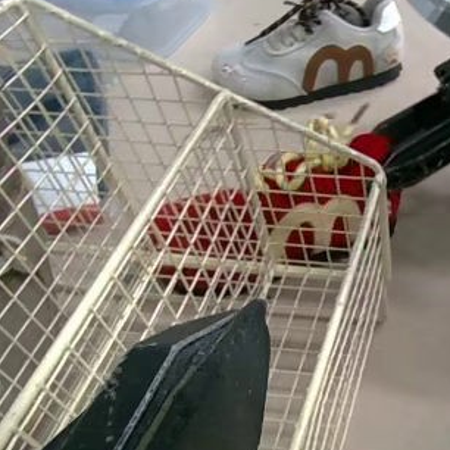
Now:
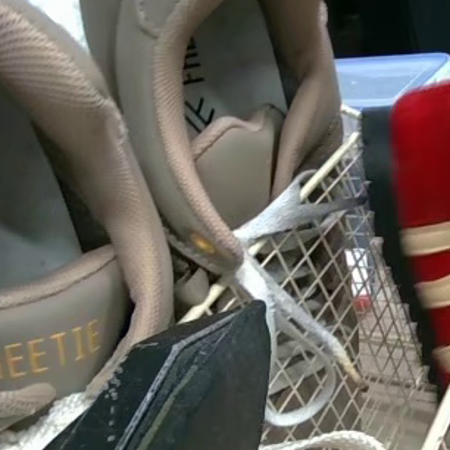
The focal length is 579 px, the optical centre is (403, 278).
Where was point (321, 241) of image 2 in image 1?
out of view
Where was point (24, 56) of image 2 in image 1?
out of view
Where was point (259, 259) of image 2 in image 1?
out of view
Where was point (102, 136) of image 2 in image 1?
out of view
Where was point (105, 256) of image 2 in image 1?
out of view
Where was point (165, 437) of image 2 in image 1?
on the gripper
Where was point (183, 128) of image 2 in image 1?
out of view
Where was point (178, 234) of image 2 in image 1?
out of view
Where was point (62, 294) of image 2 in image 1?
out of view
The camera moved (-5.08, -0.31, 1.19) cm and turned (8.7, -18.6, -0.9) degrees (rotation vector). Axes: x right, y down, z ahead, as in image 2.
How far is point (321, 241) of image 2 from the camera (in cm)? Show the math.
In image 1: out of view, so can't triangulate
Depth by eye ~ 22.2 cm
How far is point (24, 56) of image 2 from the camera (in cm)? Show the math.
In image 1: out of view, so can't triangulate
Depth by eye ~ 10.9 cm
